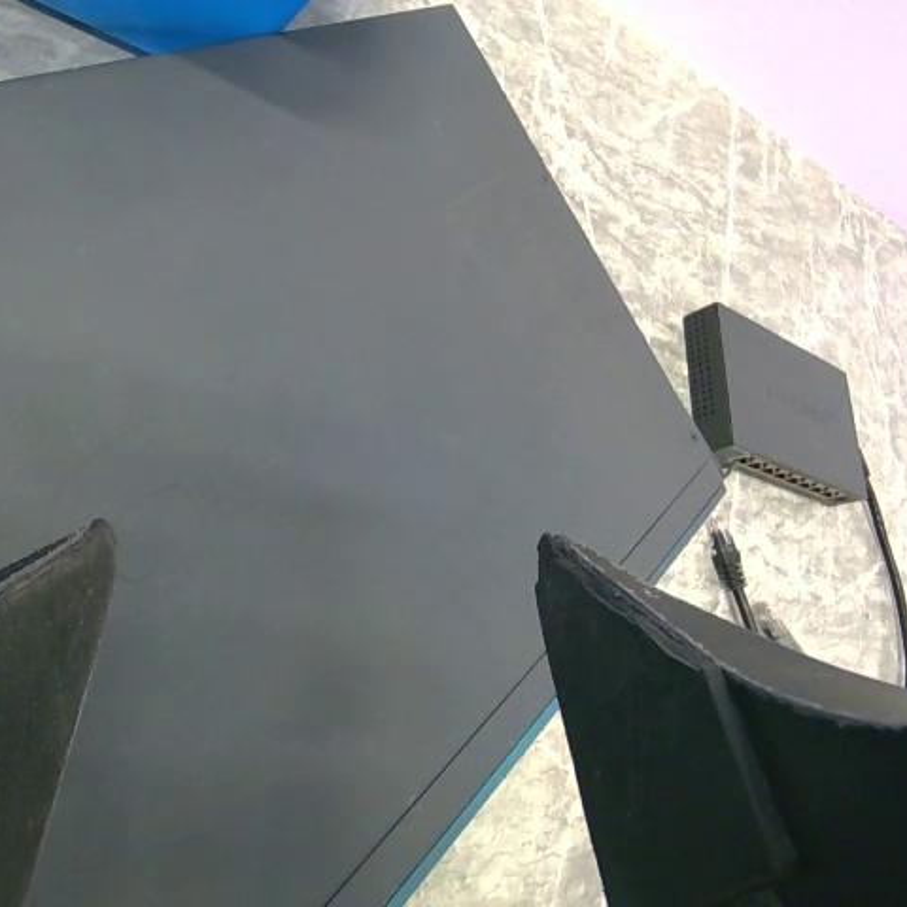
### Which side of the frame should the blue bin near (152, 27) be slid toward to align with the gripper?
right

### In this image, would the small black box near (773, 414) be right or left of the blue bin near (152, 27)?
right

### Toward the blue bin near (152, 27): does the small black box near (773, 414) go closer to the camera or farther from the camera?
closer

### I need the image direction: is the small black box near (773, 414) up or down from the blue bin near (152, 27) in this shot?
down

